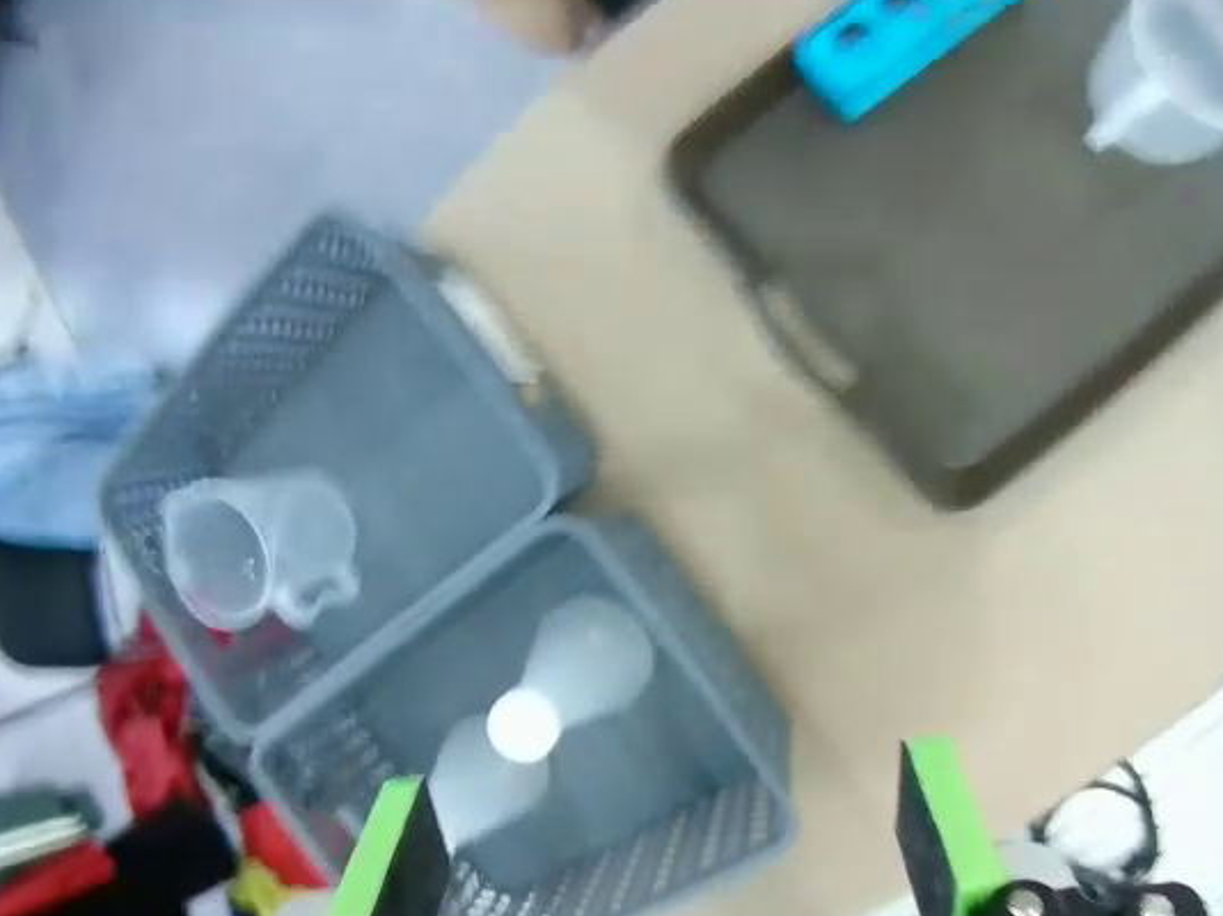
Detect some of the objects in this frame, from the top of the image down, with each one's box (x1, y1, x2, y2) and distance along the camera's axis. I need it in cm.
1. gray plastic basket: [103, 215, 593, 740]; 58.2 cm
2. clear plastic cup: [163, 472, 360, 632]; 57.0 cm
3. white light bulb: [495, 595, 655, 728]; 50.0 cm
4. red cloth: [96, 621, 204, 820]; 160.2 cm
5. black cable: [1028, 760, 1161, 898]; 60.4 cm
6. red cloth: [238, 804, 330, 889]; 158.4 cm

